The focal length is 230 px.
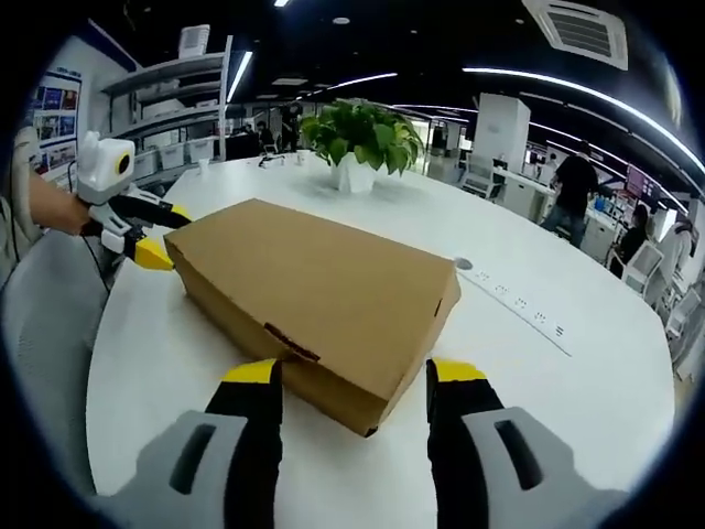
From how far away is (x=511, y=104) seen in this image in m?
3.36

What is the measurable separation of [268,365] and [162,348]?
20.3 centimetres

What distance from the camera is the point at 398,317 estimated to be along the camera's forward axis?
14.0 centimetres

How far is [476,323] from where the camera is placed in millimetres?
258

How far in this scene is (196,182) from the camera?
2.837 ft

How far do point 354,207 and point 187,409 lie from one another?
1.783 feet

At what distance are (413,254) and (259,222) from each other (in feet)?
0.56

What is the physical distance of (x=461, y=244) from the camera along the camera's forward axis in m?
0.45

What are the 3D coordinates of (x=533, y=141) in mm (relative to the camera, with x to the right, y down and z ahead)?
(4728, -3116, 4095)

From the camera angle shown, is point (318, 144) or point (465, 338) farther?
point (318, 144)

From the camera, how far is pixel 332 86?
203.25 inches

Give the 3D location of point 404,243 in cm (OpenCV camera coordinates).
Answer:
(9.8, -3.3, 43.3)

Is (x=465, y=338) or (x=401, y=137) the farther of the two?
(x=401, y=137)

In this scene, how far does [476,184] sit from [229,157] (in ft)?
10.63

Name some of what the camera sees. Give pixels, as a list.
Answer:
- ceiling air vent (581, 24)

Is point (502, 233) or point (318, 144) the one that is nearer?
point (502, 233)

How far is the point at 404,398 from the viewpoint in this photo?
17.6 cm

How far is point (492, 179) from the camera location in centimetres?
256.5
